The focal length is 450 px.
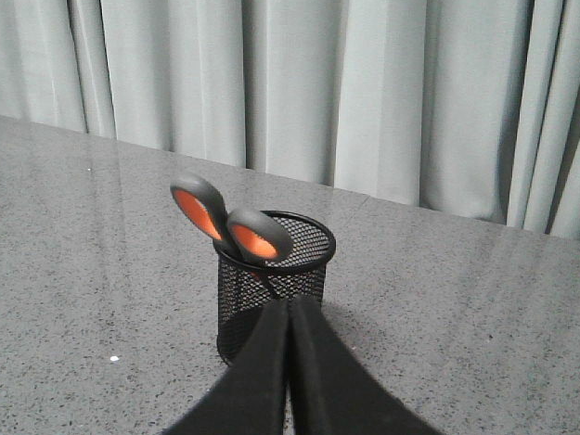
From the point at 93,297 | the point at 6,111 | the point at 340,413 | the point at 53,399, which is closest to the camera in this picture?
the point at 340,413

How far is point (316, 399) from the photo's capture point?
0.071 metres

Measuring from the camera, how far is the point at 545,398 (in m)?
0.336

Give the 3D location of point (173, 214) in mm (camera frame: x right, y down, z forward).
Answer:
(-148, -4, 575)

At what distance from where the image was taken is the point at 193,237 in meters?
0.525

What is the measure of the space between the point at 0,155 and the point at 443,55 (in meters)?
0.690

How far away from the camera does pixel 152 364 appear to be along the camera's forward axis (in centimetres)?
34.3

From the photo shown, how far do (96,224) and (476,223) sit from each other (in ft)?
1.578

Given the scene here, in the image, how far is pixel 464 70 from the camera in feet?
1.986

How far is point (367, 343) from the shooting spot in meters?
0.379

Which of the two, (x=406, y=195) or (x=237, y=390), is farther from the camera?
(x=406, y=195)

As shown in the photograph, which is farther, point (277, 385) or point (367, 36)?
point (367, 36)

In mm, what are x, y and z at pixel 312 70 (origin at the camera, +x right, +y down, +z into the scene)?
(33, -214, 660)

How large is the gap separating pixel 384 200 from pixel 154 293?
0.369 meters

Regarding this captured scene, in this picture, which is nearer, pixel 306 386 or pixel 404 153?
pixel 306 386

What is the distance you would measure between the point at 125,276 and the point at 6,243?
0.494ft

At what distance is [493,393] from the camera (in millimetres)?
338

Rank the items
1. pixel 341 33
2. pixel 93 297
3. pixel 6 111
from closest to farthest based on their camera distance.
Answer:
pixel 93 297
pixel 341 33
pixel 6 111

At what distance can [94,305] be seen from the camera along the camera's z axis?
402 mm

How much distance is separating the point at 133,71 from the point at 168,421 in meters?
0.641

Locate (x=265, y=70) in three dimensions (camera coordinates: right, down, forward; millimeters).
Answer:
(-37, -223, 685)

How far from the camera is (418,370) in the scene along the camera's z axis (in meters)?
0.355

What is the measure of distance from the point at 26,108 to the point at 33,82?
2.74 inches
